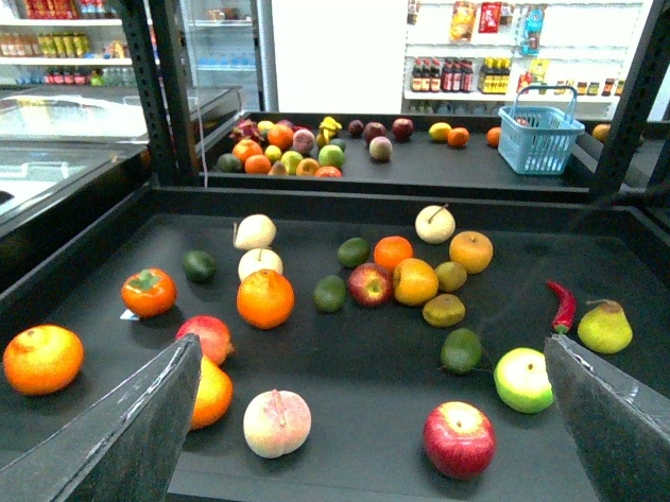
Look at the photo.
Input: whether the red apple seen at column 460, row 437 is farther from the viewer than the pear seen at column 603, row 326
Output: no
